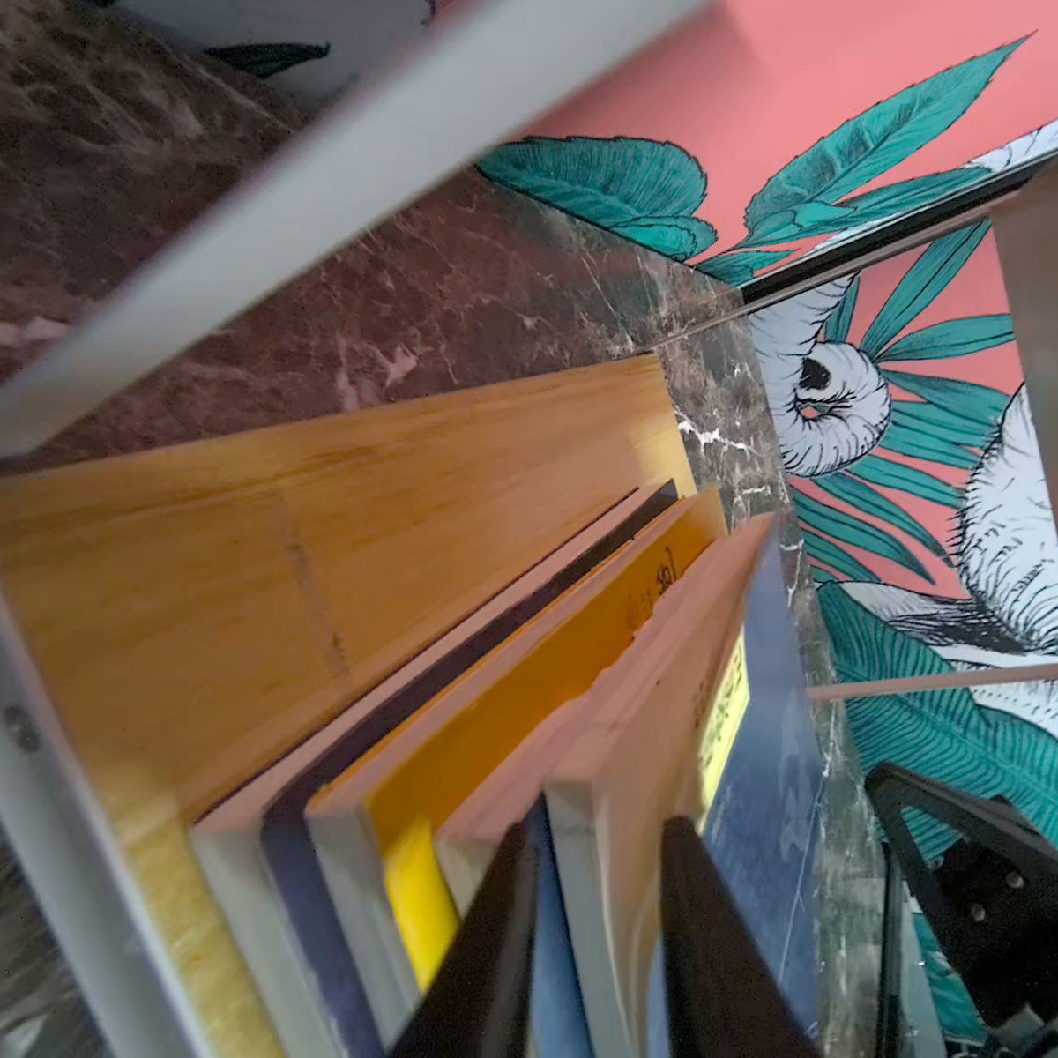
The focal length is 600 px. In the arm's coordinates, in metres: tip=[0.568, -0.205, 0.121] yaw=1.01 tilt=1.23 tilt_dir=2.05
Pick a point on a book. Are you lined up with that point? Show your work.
Book: at (250, 839)
Spot straight below the gripper: (589, 854)
Gap right in the picture ≈ -0.029 m
Gap up in the picture ≈ 0.002 m
Picture right, in the arm's axes = (cos(yaw), sin(yaw)) = (cos(1.01), sin(1.01)) = (0.532, 0.847)
Picture up, in the arm's axes = (-sin(yaw), cos(yaw)) = (-0.847, 0.532)
Move = gap right × picture right + gap up × picture up = -0.029 × (0.532, 0.847) + 0.002 × (-0.847, 0.532) = (-0.017, -0.023) m
Goal = tip + move = (0.568, -0.205) + (-0.017, -0.023) = (0.551, -0.228) m
Distance to move = √((-0.017)² + (-0.023)²) = 0.029 m
Lined up (within 0.02 m)? 0.029 ≥ 0.02, so no
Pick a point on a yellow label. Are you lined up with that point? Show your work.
Yellow label: at (732, 696)
Spot straight below the gripper: (589, 854)
Gap right in the picture ≈ 0.080 m
Gap up in the picture ≈ 0.037 m
Picture right, in the arm's axes = (cos(yaw), sin(yaw)) = (cos(1.01), sin(1.01)) = (0.532, 0.847)
Picture up, in the arm's axes = (-sin(yaw), cos(yaw)) = (-0.847, 0.532)
Move = gap right × picture right + gap up × picture up = 0.080 × (0.532, 0.847) + 0.037 × (-0.847, 0.532) = (0.011, 0.087) m
Goal = tip + move = (0.568, -0.205) + (0.011, 0.087) = (0.579, -0.118) m
Distance to move = √(0.011² + 0.087²) = 0.088 m
Lined up (within 0.02 m)? 0.088 ≥ 0.02, so no
